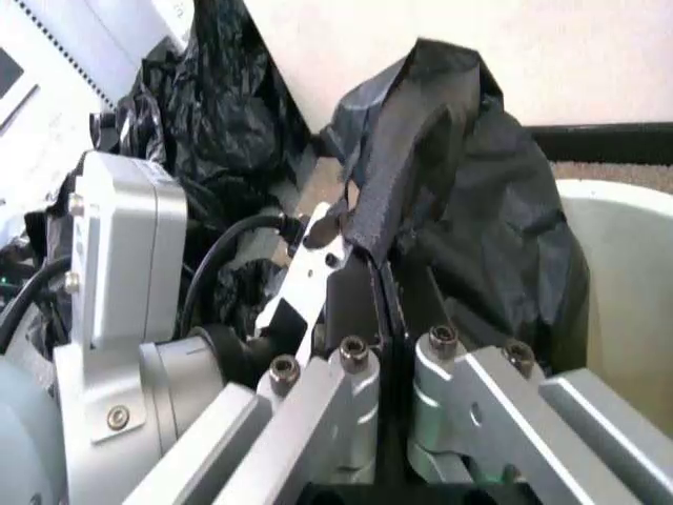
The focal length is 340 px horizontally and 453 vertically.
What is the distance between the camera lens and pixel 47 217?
0.839 metres

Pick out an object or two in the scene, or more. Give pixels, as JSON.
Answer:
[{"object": "bag", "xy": [474, 201]}]

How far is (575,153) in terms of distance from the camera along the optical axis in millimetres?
535

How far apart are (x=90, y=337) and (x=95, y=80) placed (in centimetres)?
120.5

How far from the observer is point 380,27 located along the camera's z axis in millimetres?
565

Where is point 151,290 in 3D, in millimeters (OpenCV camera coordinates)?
(-59, 9, 110)

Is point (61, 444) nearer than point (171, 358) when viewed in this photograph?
Yes

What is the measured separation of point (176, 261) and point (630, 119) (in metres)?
0.598

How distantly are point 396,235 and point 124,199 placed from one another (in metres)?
0.089

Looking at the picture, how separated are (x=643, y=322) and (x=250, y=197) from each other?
29.74 inches

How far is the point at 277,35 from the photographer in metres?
0.696

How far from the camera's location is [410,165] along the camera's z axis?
0.128 m

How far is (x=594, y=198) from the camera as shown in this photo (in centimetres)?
22.7

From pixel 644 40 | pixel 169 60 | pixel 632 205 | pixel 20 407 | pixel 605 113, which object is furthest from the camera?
pixel 169 60

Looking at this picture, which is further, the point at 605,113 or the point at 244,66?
the point at 244,66

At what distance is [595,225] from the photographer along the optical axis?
0.234 metres

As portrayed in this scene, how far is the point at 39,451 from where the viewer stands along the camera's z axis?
10.1cm

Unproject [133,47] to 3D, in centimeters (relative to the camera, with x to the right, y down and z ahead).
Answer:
(-64.3, -49.5, 108.9)
